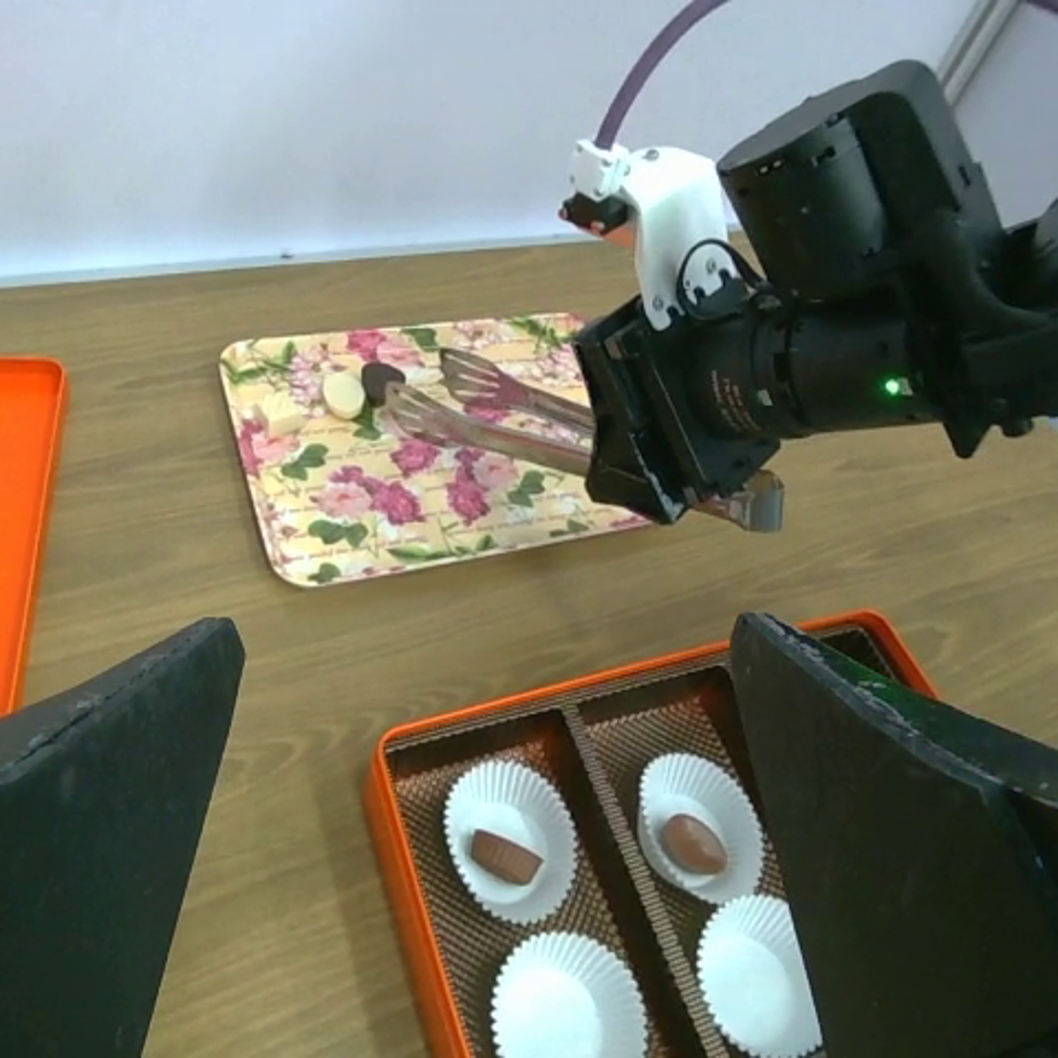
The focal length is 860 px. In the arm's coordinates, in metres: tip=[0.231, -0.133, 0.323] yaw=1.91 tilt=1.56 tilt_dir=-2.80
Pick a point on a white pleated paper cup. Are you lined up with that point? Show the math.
White pleated paper cup: at (565, 992)
Going straight down, the gripper lands at: (361, 998)
Offset right in the picture ≈ 0.091 m
Offset up in the picture ≈ 0.002 m
Picture right, in the arm's axes = (cos(yaw), sin(yaw)) = (cos(1.91), sin(1.91)) = (-0.333, 0.943)
Picture up, in the arm's axes = (-sin(yaw), cos(yaw)) = (-0.943, -0.333)
Move = offset right × picture right + offset up × picture up = 0.091 × (-0.333, 0.943) + 0.002 × (-0.943, -0.333) = (-0.032, 0.085) m
New position = tip + move = (0.231, -0.133) + (-0.032, 0.085) = (0.199, -0.048) m
Distance to move = √((-0.032)² + 0.085²) = 0.091 m
Lined up (within 0.02 m)? 0.091 ≥ 0.02, so no
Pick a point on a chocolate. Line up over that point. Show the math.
Chocolate: at (497, 854)
Going straight down, the gripper lands at: (361, 998)
Offset right in the picture ≈ 0.060 m
Offset up in the picture ≈ 0.064 m
Picture right, in the arm's axes = (cos(yaw), sin(yaw)) = (cos(1.91), sin(1.91)) = (-0.333, 0.943)
Picture up, in the arm's axes = (-sin(yaw), cos(yaw)) = (-0.943, -0.333)
Move = offset right × picture right + offset up × picture up = 0.060 × (-0.333, 0.943) + 0.064 × (-0.943, -0.333) = (-0.080, 0.035) m
New position = tip + move = (0.231, -0.133) + (-0.080, 0.035) = (0.151, -0.098) m
Distance to move = √((-0.080)² + 0.035²) = 0.087 m
Already lined up (within 0.02 m)? 0.087 ≥ 0.02, so no
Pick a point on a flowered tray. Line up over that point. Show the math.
Flowered tray: at (355, 501)
Going straight down, the gripper lands at: (361, 998)
Offset right in the picture ≈ -0.031 m
Offset up in the picture ≈ 0.287 m
Picture right, in the arm's axes = (cos(yaw), sin(yaw)) = (cos(1.91), sin(1.91)) = (-0.333, 0.943)
Picture up, in the arm's axes = (-sin(yaw), cos(yaw)) = (-0.943, -0.333)
Move = offset right × picture right + offset up × picture up = -0.031 × (-0.333, 0.943) + 0.287 × (-0.943, -0.333) = (-0.260, -0.125) m
New position = tip + move = (0.231, -0.133) + (-0.260, -0.125) = (-0.029, -0.258) m
Distance to move = √((-0.260)² + (-0.125)²) = 0.288 m
Already lined up (within 0.02 m)? 0.288 ≥ 0.02, so no
